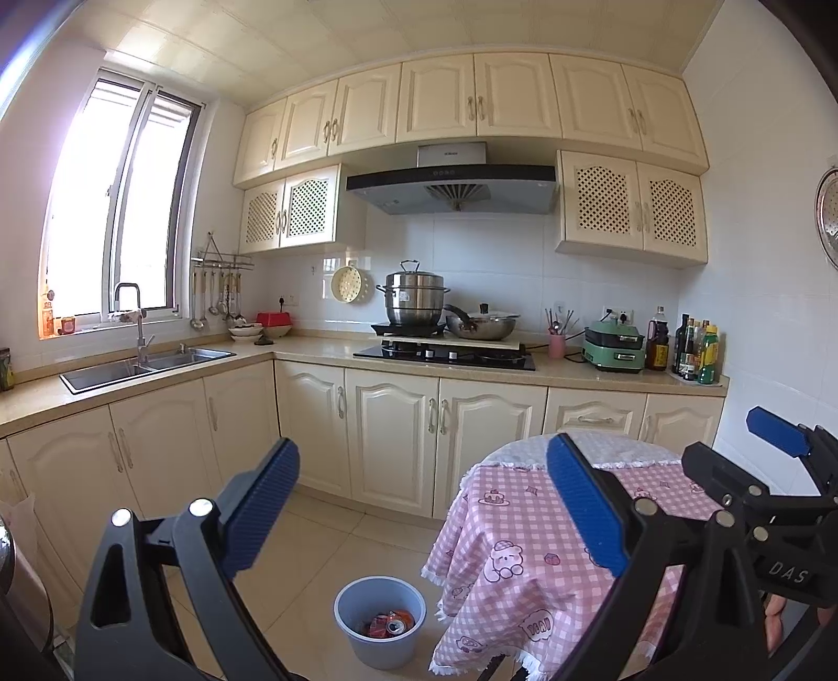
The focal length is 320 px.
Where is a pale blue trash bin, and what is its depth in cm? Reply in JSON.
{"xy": [367, 596], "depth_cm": 76.0}
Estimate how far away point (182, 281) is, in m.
1.433
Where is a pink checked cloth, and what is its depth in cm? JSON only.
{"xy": [513, 568], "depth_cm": 36.0}
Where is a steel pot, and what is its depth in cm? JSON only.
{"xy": [487, 325], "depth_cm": 131.3}
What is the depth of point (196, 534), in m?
0.061
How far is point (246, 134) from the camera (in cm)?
152.6
